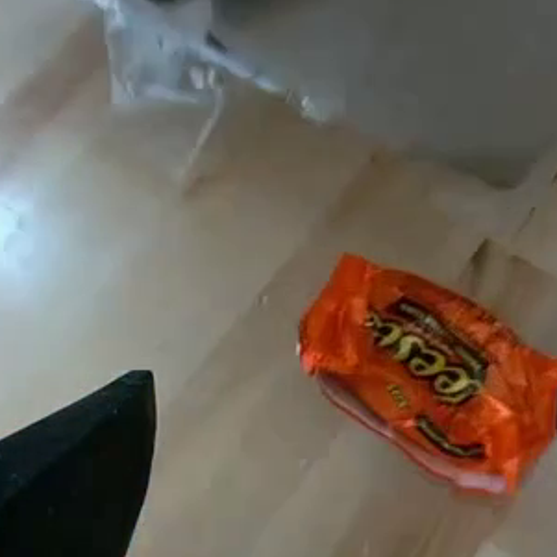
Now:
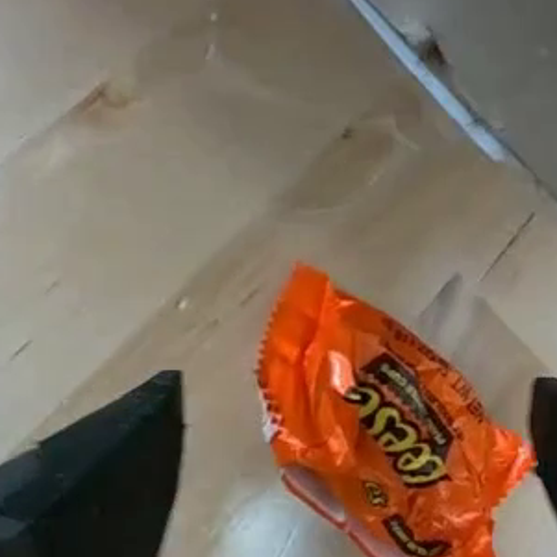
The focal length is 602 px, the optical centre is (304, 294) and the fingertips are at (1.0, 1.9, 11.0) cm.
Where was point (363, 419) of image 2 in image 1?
[387, 345]
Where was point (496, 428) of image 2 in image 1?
[535, 353]
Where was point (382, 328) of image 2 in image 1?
[404, 281]
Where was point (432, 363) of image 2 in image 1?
[453, 301]
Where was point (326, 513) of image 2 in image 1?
[359, 417]
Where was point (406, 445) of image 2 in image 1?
[437, 368]
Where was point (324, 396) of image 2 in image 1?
[347, 328]
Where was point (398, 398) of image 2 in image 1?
[419, 328]
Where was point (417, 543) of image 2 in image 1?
[453, 444]
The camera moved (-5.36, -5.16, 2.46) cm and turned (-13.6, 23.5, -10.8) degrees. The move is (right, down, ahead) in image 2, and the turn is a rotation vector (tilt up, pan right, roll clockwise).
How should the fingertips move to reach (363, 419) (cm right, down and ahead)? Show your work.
Match in image 1: (387, 345)
Lens distortion: small
Corrected for the turn = (387, 345) rotated by (13.6, -23.5, 10.8) degrees = (138, 190)
Shift in y = 190 - 419 = -229 px
Pixels from centre = 190 - 294 = -104 px
Depth = (focal length · move down - pixels from centre · move ahead) / shift = (602 · (-5.16) - (-104) · 2.46) / (-229) = (-3106.32 - (-255.84)) / (-229) = -2850.48 / (-229) = 12.4 cm
Right of the camera = (x - centre x) · depth / focal length = (363 - 304) · 12.4 / 602 = 1.2 cm
Down from the camera = (y - centre y) · depth / focal length = (419 - 294) · 12.4 / 602 = 2.6 cm
Offset = (right, down, depth) - fingertips = (1.2, 2.6, 12.4) - (1.0, 1.9, 11.0) = (0.2, 0.7, 1.4) cm
Is that point where the fingertips would close? maybe
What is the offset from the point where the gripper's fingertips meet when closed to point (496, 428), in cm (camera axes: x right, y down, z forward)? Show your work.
Match in image 1: (535, 353)
Lens distortion: small
Corrected for the turn = (535, 353) rotated by (13.6, -23.5, 10.8) degrees = (277, 226)
Shift in x = 277 - 496 = -219 px
Pixels from centre = 277 - 304 = -27 px
Depth = (focal length · move right - pixels from centre · move ahead) / shift = (602 · (-5.36) - (-27) · 2.46) / (-219) = (-3226.72 - (-66.42)) / (-219) = -3160.3 / (-219) = 14.4 cm
Right of the camera = (x - centre x) · depth / focal length = (496 - 304) · 14.4 / 602 = 4.6 cm
Down from the camera = (y - centre y) · depth / focal length = (428 - 294) · 14.4 / 602 = 3.2 cm
Offset = (right, down, depth) - fingertips = (4.6, 3.2, 14.4) - (1.0, 1.9, 11.0) = (3.6, 1.3, 3.4) cm
Is that point where the fingertips would close? no
